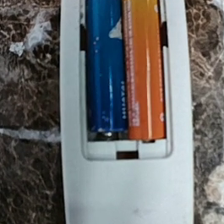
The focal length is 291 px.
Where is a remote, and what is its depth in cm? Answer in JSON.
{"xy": [127, 210], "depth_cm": 7.5}
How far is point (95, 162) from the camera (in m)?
0.075
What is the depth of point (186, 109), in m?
0.076
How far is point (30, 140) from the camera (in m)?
0.099
